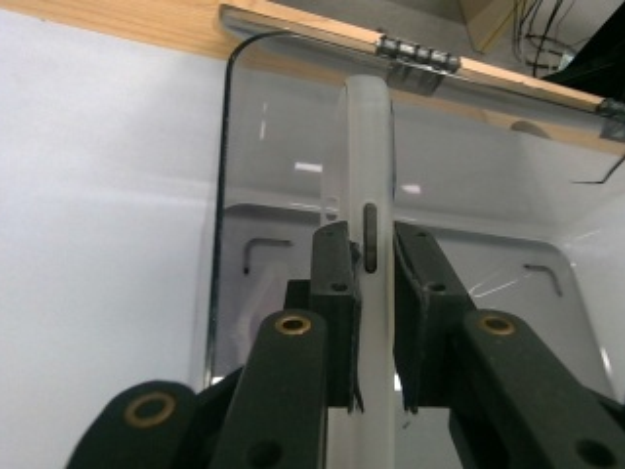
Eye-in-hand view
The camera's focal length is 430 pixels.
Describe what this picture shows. A black two-fingered gripper holds a slim, whitish object with rounded edges upright over a clear plastic container, with a white surface to the left and a strip of wood behind.
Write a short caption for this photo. Gripper holding a slim white object over a clear bin
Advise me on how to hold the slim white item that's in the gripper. Grip it gently but firmly by its sides.
Would you say the point @ [368, 167] lies more than 0.2 meters from where the camera is? Write 1 for yes and 0 for no. 0
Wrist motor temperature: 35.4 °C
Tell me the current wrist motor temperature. 35.4 °C
